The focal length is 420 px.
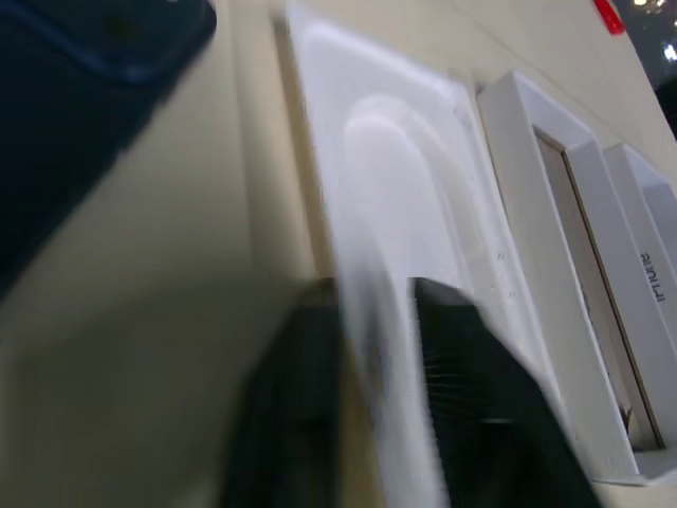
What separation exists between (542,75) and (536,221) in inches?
7.66

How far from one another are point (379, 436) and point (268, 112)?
0.095 meters

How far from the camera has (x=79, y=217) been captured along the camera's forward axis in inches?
3.21

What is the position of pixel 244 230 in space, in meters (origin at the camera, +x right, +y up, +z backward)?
(-0.024, 0.007, -0.107)

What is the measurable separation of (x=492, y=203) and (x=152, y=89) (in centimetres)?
13.4

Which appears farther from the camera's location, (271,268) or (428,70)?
(428,70)

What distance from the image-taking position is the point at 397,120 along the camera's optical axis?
158 millimetres

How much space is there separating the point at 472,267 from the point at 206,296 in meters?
0.104

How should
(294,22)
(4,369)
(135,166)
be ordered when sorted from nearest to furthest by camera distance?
1. (4,369)
2. (135,166)
3. (294,22)

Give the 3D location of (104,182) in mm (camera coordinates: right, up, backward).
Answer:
(-49, 16, -87)

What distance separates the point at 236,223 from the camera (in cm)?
10.6

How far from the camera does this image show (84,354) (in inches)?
2.95

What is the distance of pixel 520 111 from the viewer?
7.94 inches

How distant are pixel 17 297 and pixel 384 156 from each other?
111 millimetres

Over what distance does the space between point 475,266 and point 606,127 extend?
34.2cm

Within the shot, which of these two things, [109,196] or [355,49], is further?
[355,49]

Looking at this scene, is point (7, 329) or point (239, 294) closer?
point (7, 329)

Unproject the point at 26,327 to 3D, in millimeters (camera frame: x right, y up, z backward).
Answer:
(-53, -12, -71)

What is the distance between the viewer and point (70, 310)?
0.075 meters

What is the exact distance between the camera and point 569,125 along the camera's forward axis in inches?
10.19

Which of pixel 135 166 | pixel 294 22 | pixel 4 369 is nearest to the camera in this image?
pixel 4 369

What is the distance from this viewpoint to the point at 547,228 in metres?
0.184

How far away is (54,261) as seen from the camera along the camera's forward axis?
2.99 inches
